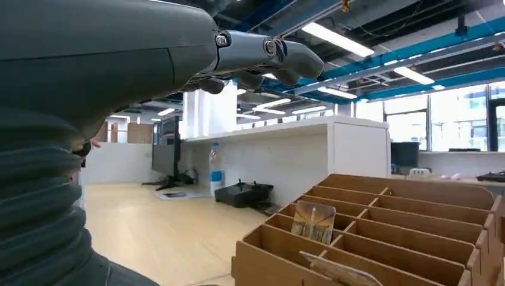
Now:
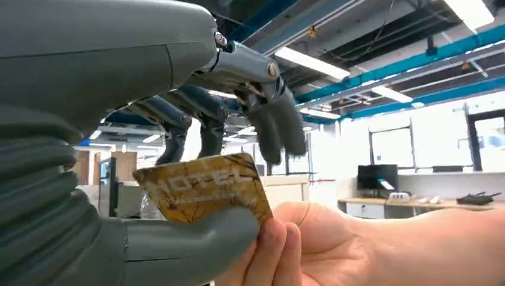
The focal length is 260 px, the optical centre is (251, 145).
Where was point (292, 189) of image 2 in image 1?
[381, 131]
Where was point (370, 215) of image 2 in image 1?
hidden
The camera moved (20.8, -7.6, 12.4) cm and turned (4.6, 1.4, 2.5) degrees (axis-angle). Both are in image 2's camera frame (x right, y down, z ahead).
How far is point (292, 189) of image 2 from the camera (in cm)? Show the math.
Same point in image 1: (381, 131)
Lens distortion: small
With the camera's turn undone = (381, 131) rotated by (-4.6, -1.4, -2.5) degrees = (373, 146)
Disparity in x = 373 - 292 = 81 px
Pixels from centre = 373 - 251 = 122 px
Depth = (focal length × move right - pixels from centre × move ahead) / disparity = (260 × 20.8 - 122 × 12.4) / 81 = (5408 - 1512.8) / 81 = 3895.2 / 81 = 48.1 cm
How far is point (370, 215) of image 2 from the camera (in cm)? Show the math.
Same point in image 1: hidden, so can't triangulate
Depth ≈ 225.9 cm
